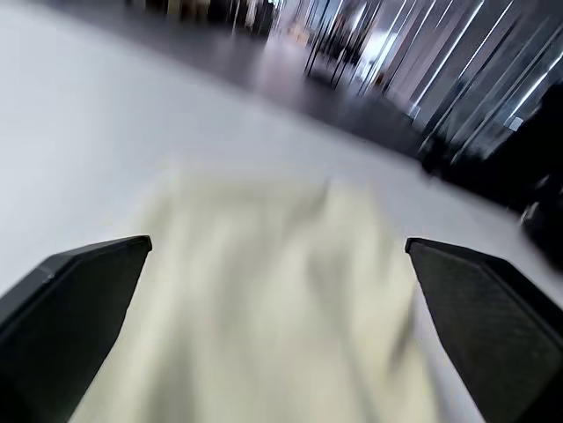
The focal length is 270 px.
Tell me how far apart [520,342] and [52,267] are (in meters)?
0.099

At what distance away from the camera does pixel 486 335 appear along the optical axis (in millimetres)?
60

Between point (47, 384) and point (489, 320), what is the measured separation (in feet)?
0.315

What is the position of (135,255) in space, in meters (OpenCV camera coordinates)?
(-0.049, 0.010, 0.090)

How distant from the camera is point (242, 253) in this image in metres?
0.172

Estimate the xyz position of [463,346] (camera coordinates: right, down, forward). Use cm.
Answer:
(4.9, 3.2, 7.1)

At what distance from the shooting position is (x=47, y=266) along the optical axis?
2.39 inches

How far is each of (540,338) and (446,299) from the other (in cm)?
3.0

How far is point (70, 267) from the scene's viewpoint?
0.199 feet

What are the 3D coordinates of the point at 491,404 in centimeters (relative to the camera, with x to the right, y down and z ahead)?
(4.7, 4.0, 5.9)

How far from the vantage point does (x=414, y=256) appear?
99 mm

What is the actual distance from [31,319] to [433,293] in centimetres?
10.2

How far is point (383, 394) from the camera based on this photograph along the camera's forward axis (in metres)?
0.131

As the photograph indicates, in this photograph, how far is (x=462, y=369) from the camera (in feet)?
0.239

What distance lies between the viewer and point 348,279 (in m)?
0.190

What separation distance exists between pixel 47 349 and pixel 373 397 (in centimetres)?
13.1

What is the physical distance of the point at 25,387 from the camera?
0.159 feet
